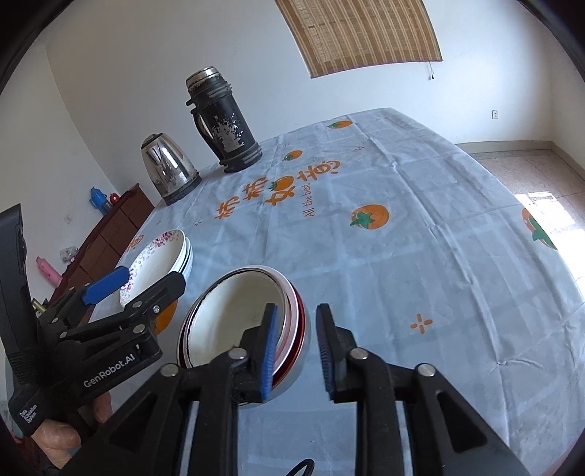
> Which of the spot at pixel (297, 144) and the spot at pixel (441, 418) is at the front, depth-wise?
The spot at pixel (441, 418)
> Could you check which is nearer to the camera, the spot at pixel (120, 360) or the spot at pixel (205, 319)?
The spot at pixel (120, 360)
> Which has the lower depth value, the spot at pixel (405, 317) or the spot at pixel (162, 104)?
The spot at pixel (405, 317)
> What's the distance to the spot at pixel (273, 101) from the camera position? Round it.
60 inches
